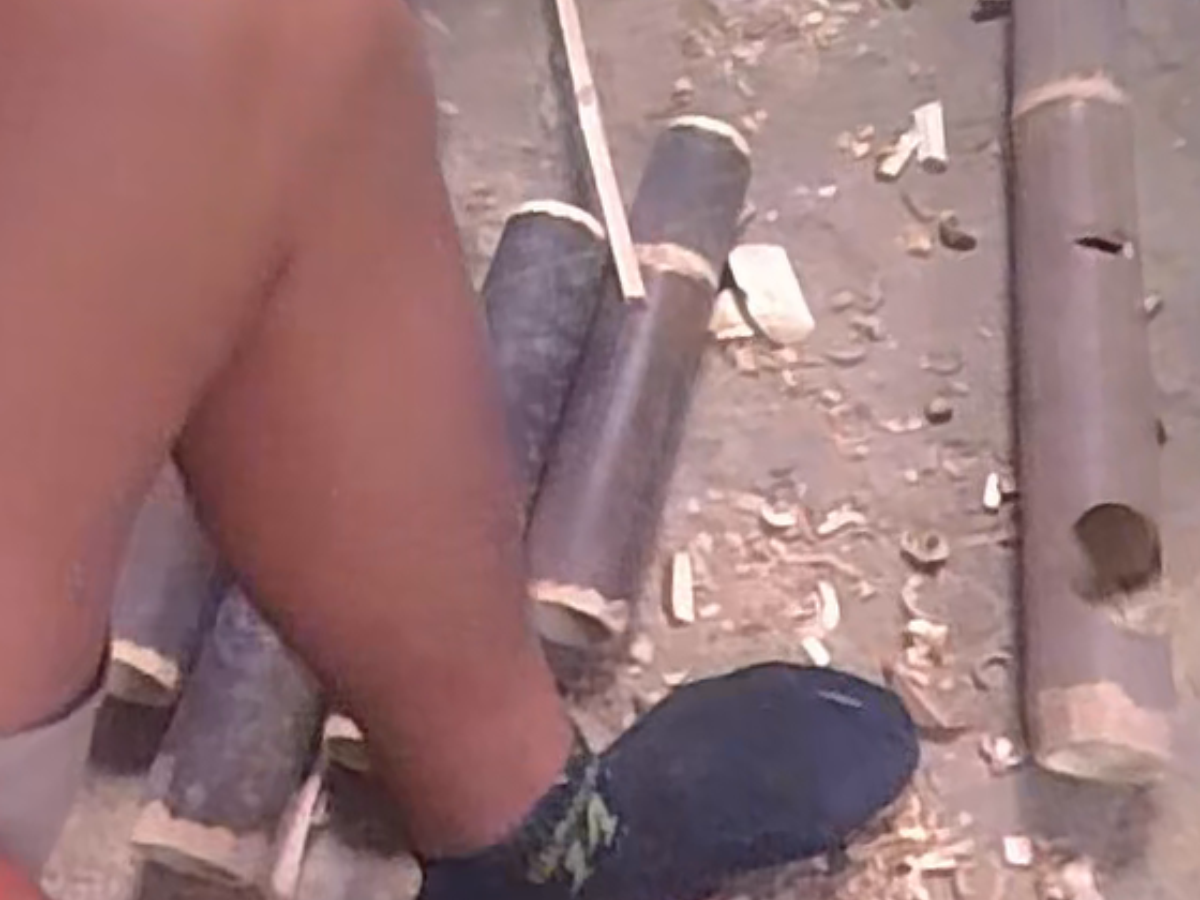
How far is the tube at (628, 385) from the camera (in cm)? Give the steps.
Endpoints: (702, 117), (565, 652)
Real span: about 28.8 cm
Span in the image = sqrt((702 - 565)^2 + (652 - 117)^2) = 552 px
Focal length: about 1430 px
Distance from the camera = focal length * real span / span in the image = 1430 * 28.8 / 552 = 74.6 cm
